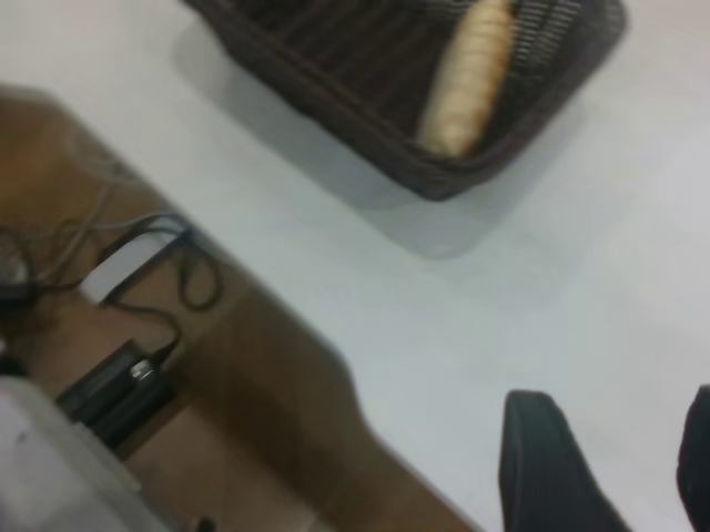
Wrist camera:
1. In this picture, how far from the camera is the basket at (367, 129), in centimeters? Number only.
40.0
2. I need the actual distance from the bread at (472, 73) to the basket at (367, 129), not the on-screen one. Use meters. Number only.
0.092
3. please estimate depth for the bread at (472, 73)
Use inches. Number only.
17.4
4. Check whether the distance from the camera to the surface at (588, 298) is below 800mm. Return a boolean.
true
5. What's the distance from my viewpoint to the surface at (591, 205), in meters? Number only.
0.494
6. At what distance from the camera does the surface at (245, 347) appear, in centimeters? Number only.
135.0
